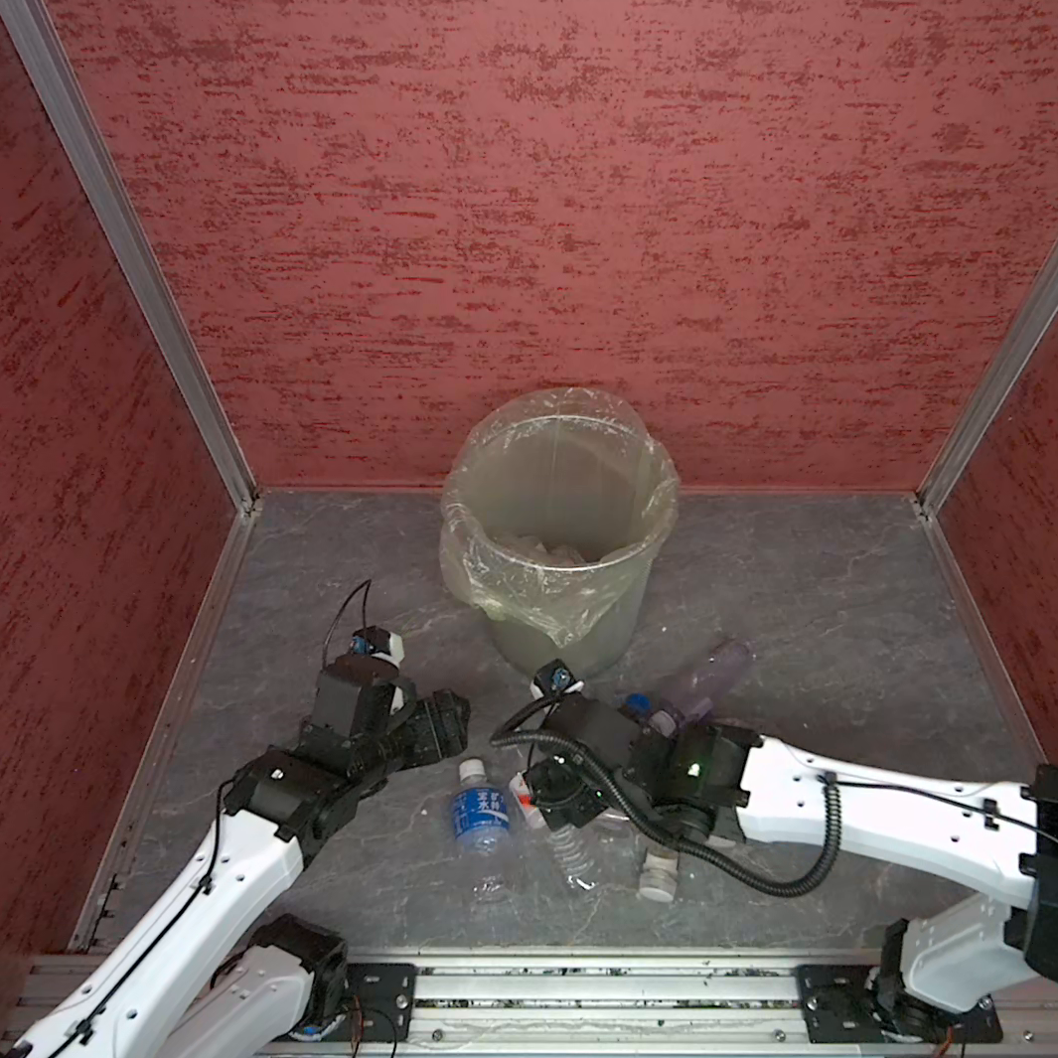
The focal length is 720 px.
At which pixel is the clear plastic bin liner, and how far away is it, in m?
(553, 496), 1.024 m
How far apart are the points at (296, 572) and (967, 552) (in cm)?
109.0
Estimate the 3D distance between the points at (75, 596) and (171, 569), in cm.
22.3
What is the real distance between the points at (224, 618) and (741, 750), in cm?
85.6
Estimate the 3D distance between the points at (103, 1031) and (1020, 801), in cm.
56.8
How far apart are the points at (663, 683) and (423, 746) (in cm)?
39.5
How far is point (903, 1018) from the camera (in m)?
0.65
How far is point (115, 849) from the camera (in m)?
0.92
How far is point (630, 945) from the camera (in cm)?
80.5
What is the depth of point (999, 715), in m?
0.98
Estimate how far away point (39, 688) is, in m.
0.78
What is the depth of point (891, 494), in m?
1.25
